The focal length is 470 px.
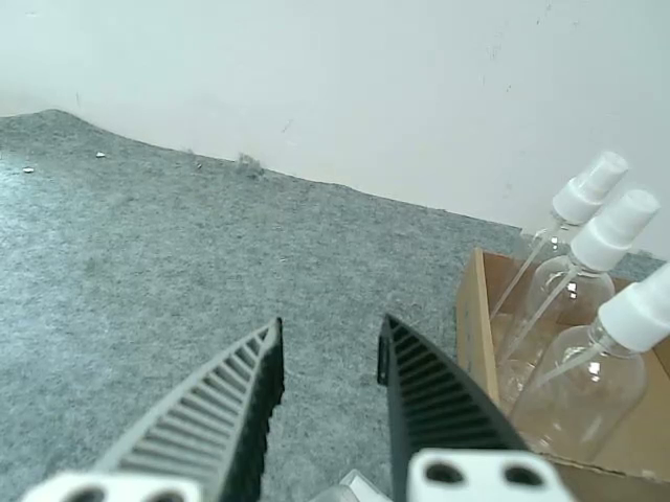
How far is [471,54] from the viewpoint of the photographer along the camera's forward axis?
48.4 centimetres

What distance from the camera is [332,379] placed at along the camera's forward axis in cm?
36.3

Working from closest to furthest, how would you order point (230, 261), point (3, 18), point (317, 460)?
point (317, 460) → point (230, 261) → point (3, 18)

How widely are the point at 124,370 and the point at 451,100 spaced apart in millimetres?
417

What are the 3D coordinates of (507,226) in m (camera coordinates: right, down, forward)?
(0.209, -0.034, 0.568)

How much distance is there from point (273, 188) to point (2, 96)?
1.405 feet

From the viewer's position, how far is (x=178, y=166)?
54.3cm

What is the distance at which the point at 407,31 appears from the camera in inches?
19.00

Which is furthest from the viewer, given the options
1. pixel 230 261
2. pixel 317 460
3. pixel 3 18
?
pixel 3 18

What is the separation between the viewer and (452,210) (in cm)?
59.6

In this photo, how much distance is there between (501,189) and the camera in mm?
564

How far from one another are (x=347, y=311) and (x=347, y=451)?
0.127 metres

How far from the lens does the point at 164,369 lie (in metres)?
0.340

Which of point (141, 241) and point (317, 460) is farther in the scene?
point (141, 241)

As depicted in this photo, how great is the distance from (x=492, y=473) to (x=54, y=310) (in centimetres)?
37.9

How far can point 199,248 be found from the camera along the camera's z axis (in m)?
0.442

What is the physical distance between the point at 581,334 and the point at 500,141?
31.9 cm

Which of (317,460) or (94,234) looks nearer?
(317,460)

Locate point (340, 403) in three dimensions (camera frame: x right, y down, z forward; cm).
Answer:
(0.6, 11.0, 35.0)

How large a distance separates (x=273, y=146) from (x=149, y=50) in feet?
0.604

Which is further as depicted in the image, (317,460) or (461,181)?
(461,181)

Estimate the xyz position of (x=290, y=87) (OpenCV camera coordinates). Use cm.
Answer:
(-5.0, -19.6, 55.2)

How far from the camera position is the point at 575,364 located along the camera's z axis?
0.858 ft
